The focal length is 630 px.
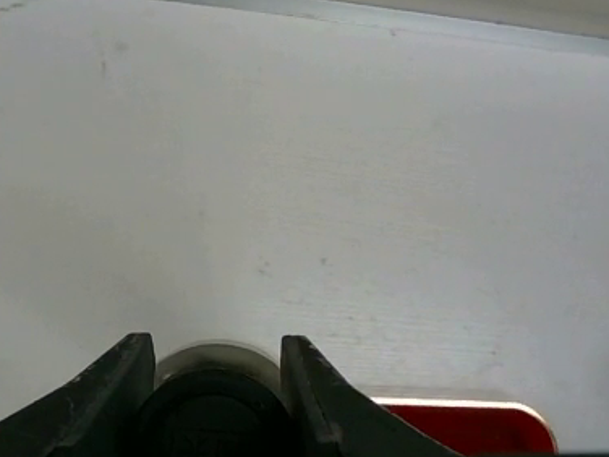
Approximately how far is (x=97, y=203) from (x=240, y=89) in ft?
0.449

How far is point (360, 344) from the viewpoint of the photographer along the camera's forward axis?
43.4 cm

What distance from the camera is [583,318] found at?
1.548ft

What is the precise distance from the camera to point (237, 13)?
1.640ft

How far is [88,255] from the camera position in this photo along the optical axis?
1.367 feet

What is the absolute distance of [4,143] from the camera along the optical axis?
43.1cm

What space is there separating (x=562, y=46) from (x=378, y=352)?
0.302m

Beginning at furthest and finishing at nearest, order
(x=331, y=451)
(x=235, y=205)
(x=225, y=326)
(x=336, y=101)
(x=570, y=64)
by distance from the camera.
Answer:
(x=570, y=64) → (x=336, y=101) → (x=235, y=205) → (x=225, y=326) → (x=331, y=451)

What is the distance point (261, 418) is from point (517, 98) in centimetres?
46.4

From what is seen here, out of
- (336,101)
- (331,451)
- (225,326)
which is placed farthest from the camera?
(336,101)

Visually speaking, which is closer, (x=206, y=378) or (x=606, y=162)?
(x=206, y=378)

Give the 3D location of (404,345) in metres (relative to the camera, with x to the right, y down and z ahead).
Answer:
(0.068, 0.081, 0.439)

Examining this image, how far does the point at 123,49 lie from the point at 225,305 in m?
0.209

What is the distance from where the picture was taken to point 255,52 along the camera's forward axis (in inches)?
19.36

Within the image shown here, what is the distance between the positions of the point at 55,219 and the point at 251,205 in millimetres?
137

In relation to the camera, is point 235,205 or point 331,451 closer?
point 331,451

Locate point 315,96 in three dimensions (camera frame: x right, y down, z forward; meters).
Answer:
(0.006, -0.099, 0.489)

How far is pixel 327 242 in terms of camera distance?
453 mm

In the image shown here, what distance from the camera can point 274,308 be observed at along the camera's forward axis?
430 mm

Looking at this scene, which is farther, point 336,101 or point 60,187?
point 336,101

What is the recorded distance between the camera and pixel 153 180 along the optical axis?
44.3 cm

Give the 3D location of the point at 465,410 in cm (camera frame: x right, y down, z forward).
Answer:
(10.6, 12.1, 42.3)

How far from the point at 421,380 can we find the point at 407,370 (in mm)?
12
